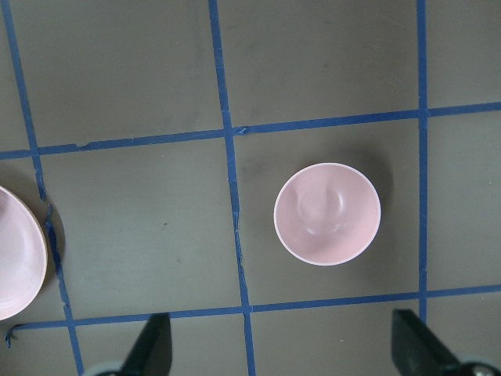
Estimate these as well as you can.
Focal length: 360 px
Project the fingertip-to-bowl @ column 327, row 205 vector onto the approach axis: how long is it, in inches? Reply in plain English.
Around 11.6 in forward.
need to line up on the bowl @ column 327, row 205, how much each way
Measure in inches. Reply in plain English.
You'd go 3.1 in right and 0.3 in up.
